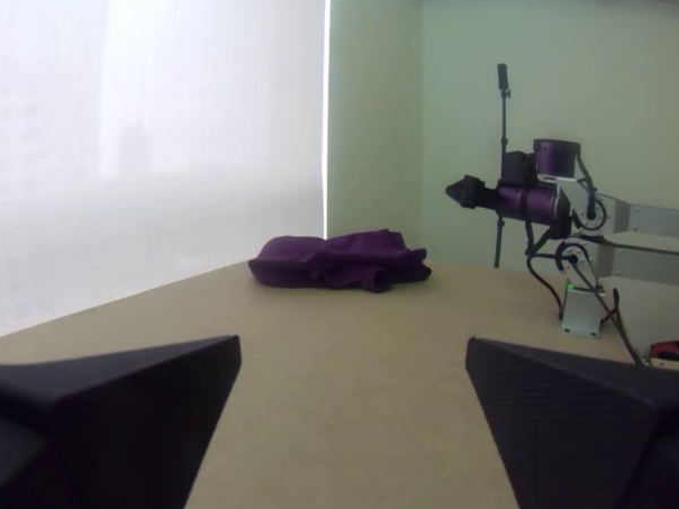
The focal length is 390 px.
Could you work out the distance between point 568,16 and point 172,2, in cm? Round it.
157 centimetres.

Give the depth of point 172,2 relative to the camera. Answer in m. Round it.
0.68 metres.

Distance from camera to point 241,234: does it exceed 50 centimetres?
Yes.

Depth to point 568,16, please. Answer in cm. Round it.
125 centimetres.

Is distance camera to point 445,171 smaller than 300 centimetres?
Yes.

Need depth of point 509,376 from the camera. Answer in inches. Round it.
3 inches.

